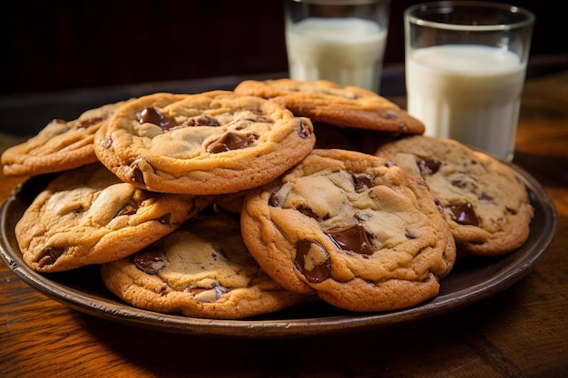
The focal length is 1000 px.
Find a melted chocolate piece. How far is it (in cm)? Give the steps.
Pixel: (230, 142)
Edges: (207, 148), (256, 137)
Size in pixels = √((256 - 207)² + (148 - 137)²) = 50 px
Real size ≈ 2.1 cm
Distance from the camera = focal length · real size / size in pixels = 1000 · 2.1 / 50 = 42.0 cm
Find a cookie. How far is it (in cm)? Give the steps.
Pixel: (202, 141)
Edges: (95, 145), (315, 138)
Size in pixels = √((315 - 95)² + (145 - 138)²) = 220 px
Real size ≈ 9.1 cm
Distance from the camera = focal length · real size / size in pixels = 1000 · 9.1 / 220 = 41.4 cm
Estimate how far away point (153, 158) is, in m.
0.398
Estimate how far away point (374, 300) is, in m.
0.373
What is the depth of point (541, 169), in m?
0.583
